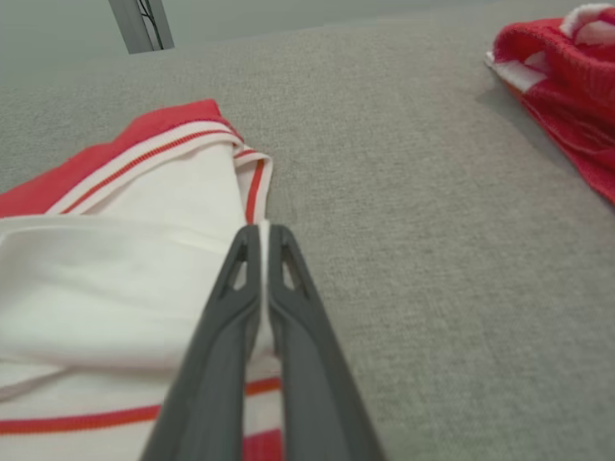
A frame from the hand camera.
[request] Depth estimate for the point at column 246, row 22, please.
[reply] 58.3 cm.
[request] How far off is the point at column 562, row 392 from whoever took this picture?
[reply] 11.5 cm.
[request] How far is the point at column 179, row 26 from where the picture was taken?
[reply] 57.2 cm.
[request] the point at column 305, row 168 further from lens than the point at column 429, row 82
[reply] No.
